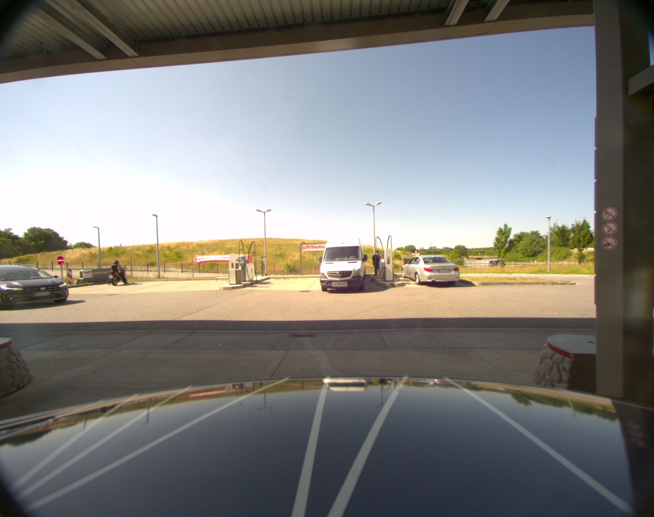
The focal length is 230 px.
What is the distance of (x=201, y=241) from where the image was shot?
171 feet

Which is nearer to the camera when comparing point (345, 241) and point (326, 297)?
point (326, 297)

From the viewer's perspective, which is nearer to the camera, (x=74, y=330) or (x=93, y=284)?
(x=74, y=330)

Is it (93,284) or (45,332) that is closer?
(45,332)

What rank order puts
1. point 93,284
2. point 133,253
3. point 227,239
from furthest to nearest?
point 227,239
point 133,253
point 93,284

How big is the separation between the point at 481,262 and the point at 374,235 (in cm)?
6613

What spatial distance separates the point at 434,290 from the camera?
413 inches

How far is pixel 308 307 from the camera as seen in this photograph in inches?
313

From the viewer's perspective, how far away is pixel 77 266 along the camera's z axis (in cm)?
3768

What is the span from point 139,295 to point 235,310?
7.63 metres

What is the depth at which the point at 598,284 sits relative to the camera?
176cm

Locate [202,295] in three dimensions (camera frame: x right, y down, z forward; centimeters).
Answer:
(-596, 163, 1088)

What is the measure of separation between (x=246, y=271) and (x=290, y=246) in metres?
36.1

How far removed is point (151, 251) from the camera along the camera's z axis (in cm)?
4628

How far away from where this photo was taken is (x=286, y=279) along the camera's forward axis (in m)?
16.3

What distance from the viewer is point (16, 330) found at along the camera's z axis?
6.09m

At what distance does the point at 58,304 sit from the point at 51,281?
104 centimetres

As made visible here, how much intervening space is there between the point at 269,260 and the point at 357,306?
3415 cm

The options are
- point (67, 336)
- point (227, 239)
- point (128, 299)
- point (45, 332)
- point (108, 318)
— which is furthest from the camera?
point (227, 239)

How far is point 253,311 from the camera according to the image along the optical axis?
24.5 feet

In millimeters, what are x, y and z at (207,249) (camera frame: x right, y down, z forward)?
(-24864, -2474, 47304)

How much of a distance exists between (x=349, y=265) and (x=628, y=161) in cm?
883

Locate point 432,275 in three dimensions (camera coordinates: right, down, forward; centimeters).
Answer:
(479, 66, 1056)
